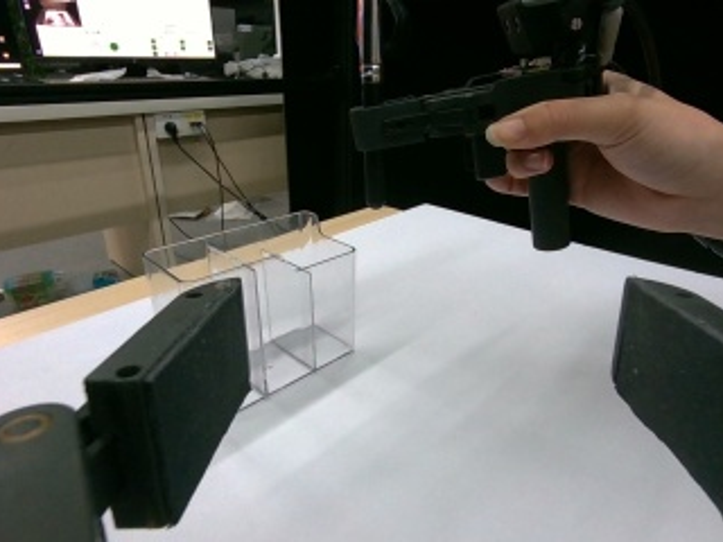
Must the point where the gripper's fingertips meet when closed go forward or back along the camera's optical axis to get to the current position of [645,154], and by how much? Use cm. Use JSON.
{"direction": "forward", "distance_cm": 12.2}

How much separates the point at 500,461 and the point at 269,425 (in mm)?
144

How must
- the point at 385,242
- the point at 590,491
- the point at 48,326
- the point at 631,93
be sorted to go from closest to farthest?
1. the point at 631,93
2. the point at 590,491
3. the point at 48,326
4. the point at 385,242

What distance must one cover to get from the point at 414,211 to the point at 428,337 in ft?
1.150

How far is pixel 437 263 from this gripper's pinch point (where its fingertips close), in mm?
443

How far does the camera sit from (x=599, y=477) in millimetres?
270

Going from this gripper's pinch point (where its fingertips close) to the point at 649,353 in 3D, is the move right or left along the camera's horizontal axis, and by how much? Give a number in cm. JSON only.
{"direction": "right", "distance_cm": 3.6}

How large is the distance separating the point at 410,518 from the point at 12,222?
147.0 cm

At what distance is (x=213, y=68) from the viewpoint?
1637mm

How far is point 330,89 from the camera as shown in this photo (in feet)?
4.138

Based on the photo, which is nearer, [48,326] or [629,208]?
[629,208]

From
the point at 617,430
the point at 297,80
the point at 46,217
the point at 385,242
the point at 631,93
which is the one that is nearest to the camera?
the point at 631,93

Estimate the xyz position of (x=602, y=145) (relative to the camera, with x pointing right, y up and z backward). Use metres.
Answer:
(0.125, 0.065, -0.246)

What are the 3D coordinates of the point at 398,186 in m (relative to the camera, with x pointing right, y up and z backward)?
(0.100, 0.223, -1.288)

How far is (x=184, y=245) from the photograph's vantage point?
1.073 ft

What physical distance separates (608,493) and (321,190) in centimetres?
120.5

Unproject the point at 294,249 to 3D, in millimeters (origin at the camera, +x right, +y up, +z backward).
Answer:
(-51, 17, -388)

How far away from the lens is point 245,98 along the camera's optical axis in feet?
4.686

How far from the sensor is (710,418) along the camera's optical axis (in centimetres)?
7.2

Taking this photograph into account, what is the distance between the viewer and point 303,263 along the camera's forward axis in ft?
1.276

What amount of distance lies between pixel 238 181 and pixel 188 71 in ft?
1.272

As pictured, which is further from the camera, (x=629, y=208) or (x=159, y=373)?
(x=629, y=208)

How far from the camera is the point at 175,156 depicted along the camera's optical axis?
148.5 cm

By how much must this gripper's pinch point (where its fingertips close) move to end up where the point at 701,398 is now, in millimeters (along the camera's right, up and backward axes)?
(37, -13, 39)

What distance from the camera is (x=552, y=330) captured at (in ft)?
1.368

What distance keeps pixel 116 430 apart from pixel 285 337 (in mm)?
264

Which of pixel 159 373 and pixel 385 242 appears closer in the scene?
pixel 159 373
